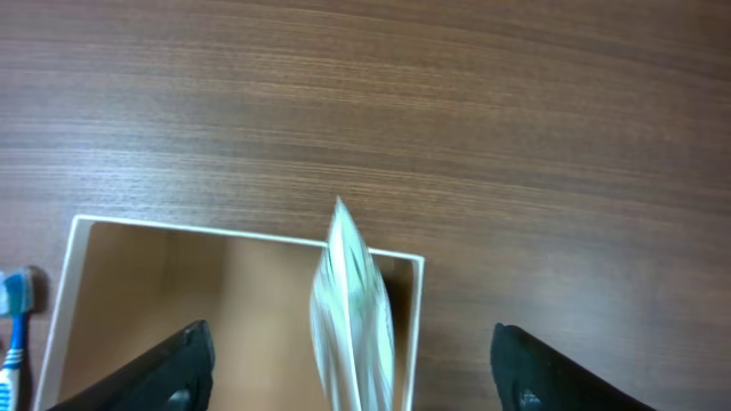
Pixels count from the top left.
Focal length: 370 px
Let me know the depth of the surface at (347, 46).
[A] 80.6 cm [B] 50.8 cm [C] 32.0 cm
[C]
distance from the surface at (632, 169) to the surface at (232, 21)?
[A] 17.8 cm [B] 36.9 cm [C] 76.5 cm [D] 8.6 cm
[B]
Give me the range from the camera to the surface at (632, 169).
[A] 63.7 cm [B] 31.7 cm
[B]
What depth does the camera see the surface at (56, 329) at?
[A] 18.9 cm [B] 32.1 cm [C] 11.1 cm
[A]
